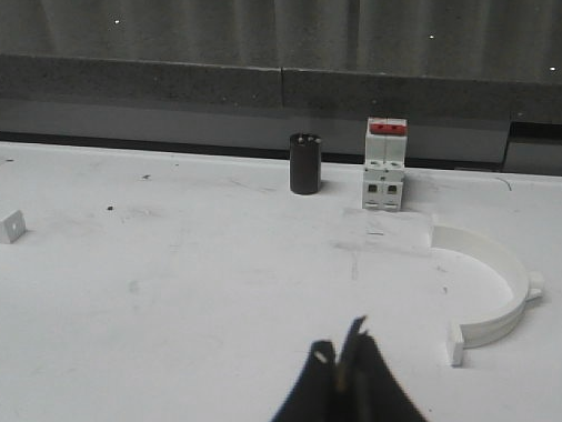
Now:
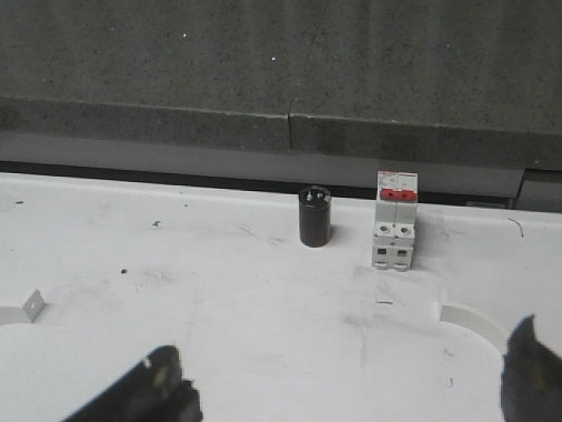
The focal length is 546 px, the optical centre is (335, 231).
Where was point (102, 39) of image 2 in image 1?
[107, 26]
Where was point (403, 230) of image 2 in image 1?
[393, 164]
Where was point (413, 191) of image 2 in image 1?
[403, 126]
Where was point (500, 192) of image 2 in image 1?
[486, 158]
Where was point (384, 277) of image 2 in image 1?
[375, 216]
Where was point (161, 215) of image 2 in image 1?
[151, 171]
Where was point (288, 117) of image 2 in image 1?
[281, 70]
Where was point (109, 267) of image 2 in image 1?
[95, 205]
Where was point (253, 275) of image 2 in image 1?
[243, 213]
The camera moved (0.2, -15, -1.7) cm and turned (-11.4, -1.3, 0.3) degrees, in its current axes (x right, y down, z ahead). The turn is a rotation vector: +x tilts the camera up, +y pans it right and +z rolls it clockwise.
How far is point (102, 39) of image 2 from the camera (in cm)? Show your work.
Same point in image 1: (107, 26)
Lens distortion: small
With the camera's turn undone = (107, 26) rotated by (11.4, 1.3, -0.3) degrees = (97, -106)
Shift in y = -106 - 39 = -145 px
Pixels from centre = -106 - 231 = -337 px
Depth = (focal length * move down - pixels from centre * move ahead) / shift = (546 * (-15) - (-337) * (-1.7)) / (-145) = (-8190 - 572.9) / (-145) = -8762.9 / (-145) = 60.4 cm
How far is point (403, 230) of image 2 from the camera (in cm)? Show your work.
Same point in image 1: (393, 164)
Lens distortion: small
With the camera's turn undone = (393, 164) rotated by (11.4, 1.3, -0.3) degrees = (408, 49)
Shift in y = 49 - 230 = -181 px
Pixels from centre = 49 - 231 = -182 px
Depth = (focal length * move down - pixels from centre * move ahead) / shift = (546 * (-15) - (-182) * (-1.7)) / (-181) = (-8190 - 309.4) / (-181) = -8499.4 / (-181) = 47.0 cm
